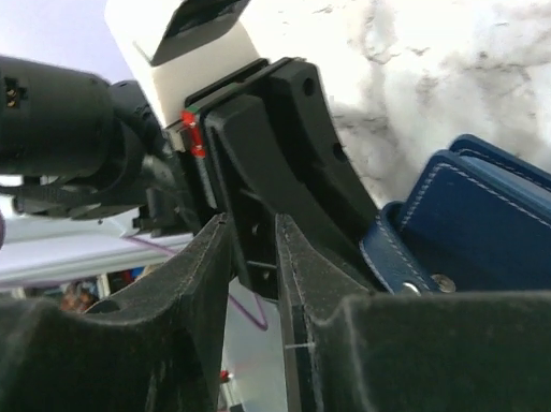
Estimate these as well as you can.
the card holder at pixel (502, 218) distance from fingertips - 78 millimeters
